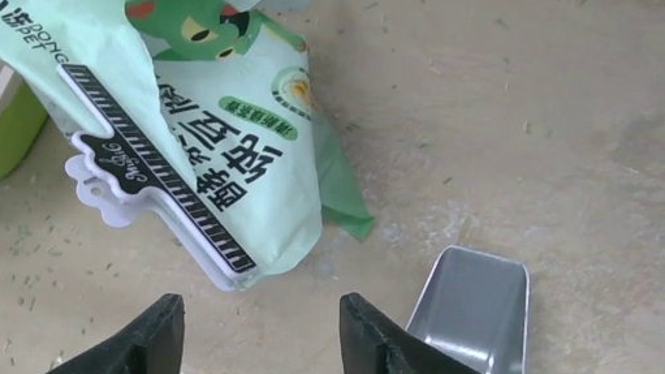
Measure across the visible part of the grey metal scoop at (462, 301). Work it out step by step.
Physical span ≈ 6.8 cm
Edges: (424, 285), (528, 330)
Span in pixels = √((528 − 424)² + (330 − 285)²) = 113 px
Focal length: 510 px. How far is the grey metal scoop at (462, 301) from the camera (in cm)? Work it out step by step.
Distance = focal length × physical span ÷ span in pixels = 510 × 6.8 ÷ 113 = 30.7 cm
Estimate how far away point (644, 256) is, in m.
0.337
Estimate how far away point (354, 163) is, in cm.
39.6
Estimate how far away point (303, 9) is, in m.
0.428
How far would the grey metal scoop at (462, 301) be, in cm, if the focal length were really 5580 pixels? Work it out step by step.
Distance = focal length × physical span ÷ span in pixels = 5580 × 6.8 ÷ 113 = 335.8 cm
